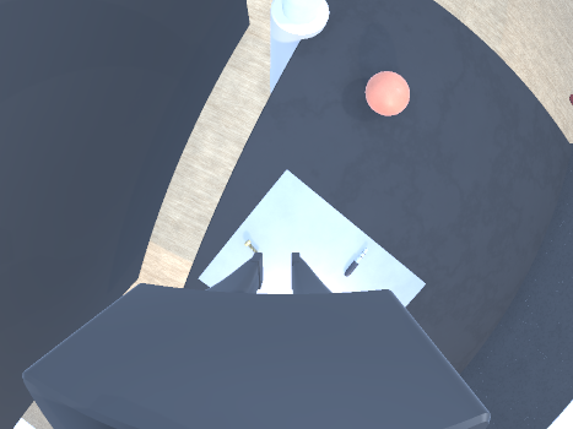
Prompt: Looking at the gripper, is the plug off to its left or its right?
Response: right

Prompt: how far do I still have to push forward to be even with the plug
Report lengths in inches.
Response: 10.2

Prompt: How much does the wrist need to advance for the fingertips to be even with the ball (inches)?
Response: 7.3

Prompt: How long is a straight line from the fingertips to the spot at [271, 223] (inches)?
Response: 10.0

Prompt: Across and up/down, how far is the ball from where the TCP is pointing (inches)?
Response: 5.3 right, then 6.3 up

